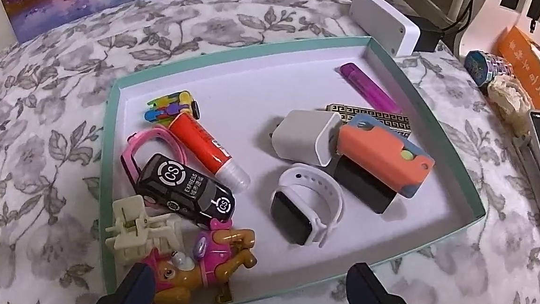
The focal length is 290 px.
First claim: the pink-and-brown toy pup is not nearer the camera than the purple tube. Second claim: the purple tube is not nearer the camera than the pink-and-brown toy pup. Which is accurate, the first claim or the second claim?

the second claim

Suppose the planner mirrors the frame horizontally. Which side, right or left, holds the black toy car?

right

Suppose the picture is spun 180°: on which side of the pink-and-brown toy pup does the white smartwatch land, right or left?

left

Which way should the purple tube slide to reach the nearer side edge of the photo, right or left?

right

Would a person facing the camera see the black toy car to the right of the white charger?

yes

